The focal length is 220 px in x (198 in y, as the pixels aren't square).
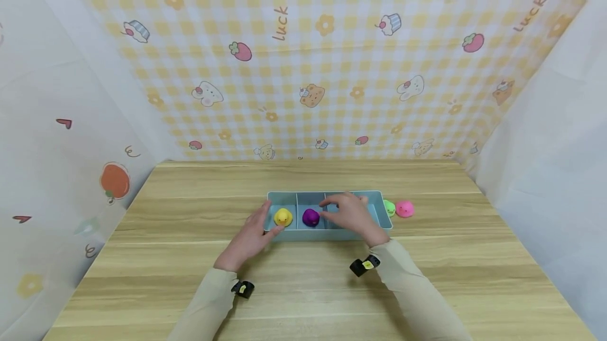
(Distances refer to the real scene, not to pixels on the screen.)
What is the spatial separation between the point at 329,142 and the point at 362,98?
0.17 meters

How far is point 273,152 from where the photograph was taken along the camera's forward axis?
709mm

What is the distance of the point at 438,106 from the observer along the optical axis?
23.60 inches

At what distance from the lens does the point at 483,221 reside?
581 millimetres

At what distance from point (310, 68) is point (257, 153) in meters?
0.33

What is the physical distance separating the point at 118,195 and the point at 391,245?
2.199ft

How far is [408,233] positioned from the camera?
0.55 meters

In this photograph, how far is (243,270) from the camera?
1.580 ft

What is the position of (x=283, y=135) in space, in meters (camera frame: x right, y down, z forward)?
(-0.069, -0.115, 0.652)

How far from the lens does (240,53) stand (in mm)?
472

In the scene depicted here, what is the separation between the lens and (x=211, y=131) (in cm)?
63.6

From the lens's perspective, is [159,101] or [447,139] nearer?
[159,101]

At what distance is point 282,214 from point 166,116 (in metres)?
0.43

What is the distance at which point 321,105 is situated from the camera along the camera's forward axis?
23.04 inches

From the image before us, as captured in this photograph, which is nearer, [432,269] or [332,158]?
[432,269]

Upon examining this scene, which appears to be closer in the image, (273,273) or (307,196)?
(273,273)

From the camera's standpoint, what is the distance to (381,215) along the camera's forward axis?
572 mm

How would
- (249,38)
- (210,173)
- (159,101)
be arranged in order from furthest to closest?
1. (210,173)
2. (159,101)
3. (249,38)

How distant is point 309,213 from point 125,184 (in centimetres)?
51.4

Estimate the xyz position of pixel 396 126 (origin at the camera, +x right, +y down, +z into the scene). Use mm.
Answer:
(263, -142, 644)

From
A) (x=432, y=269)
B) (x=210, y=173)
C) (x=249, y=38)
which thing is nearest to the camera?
(x=249, y=38)

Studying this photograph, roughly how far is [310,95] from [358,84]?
0.12 meters

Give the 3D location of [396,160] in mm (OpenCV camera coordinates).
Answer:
(302, -35, 741)
